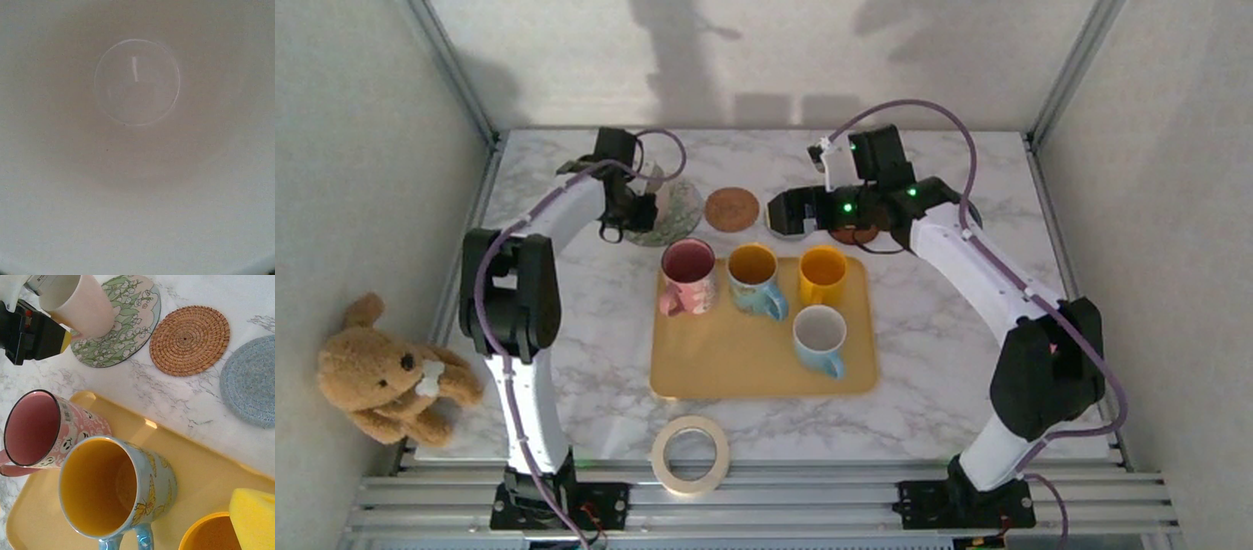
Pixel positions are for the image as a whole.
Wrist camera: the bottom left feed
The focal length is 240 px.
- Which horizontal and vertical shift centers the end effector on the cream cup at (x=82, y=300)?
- Left: 4.4 cm, up: 7.3 cm
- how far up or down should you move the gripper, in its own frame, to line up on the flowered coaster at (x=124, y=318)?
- Up: 4.5 cm
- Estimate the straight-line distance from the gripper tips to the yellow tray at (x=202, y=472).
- 20.4 cm
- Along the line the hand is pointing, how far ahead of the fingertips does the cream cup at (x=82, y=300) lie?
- 27.0 cm
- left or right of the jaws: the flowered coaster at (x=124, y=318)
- Right
